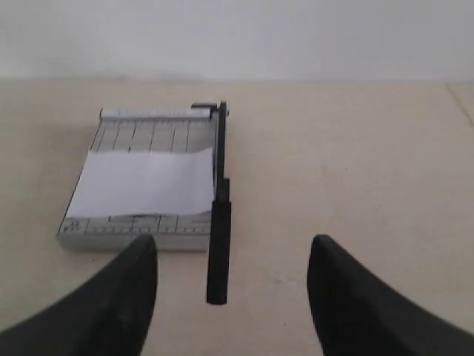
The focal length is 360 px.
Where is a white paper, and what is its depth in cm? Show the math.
Pixel: (121, 183)
Edge pixels: (77, 185), (212, 181)
Size in pixels = sqrt((212 - 77)^2 + (185 - 181)^2) = 135 px
Real size: about 16.8 cm
Distance from the camera = focal length * real size / size in pixels = 360 * 16.8 / 135 = 44.8 cm
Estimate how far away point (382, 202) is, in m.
0.480
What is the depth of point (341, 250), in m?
0.108
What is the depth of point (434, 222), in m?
0.461
